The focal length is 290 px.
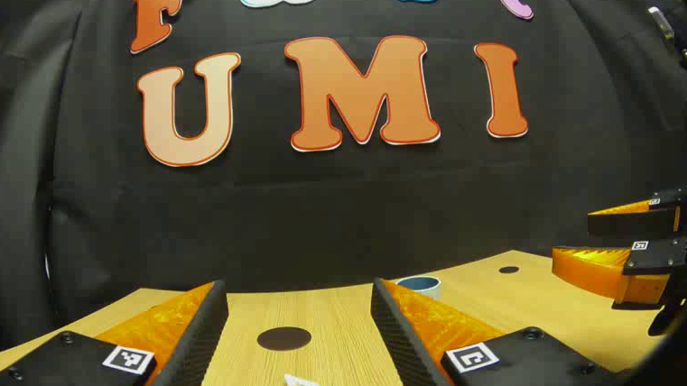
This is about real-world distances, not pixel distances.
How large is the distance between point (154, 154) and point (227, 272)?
0.387 meters

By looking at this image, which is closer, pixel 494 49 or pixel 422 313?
pixel 422 313

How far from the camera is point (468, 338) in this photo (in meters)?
0.091

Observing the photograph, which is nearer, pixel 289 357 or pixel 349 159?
pixel 289 357

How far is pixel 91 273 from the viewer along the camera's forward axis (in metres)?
0.566

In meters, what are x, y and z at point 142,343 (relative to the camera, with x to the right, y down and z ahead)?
(-0.070, 0.067, 0.073)

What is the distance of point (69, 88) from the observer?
525mm

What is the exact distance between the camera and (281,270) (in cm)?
67.3

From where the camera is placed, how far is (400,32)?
0.663 meters

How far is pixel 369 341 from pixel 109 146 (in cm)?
79.8

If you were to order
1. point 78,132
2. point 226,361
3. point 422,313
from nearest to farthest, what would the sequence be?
point 422,313 → point 226,361 → point 78,132

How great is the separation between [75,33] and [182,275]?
0.979m

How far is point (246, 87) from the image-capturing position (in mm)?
617

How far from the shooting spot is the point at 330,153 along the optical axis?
2.167 ft

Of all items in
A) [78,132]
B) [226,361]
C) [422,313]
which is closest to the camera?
[422,313]

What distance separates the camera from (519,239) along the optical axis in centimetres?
76.4

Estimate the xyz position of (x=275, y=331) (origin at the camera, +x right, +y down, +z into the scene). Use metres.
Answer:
(-0.102, 0.265, 0.421)

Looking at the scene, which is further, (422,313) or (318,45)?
(318,45)

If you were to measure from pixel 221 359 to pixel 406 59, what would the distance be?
32.04 inches

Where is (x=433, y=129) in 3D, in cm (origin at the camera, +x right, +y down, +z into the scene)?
(23.3, -17.6, 69.1)

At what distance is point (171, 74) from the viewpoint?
587 mm

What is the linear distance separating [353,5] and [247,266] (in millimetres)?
834

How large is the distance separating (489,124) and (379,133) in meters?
0.327
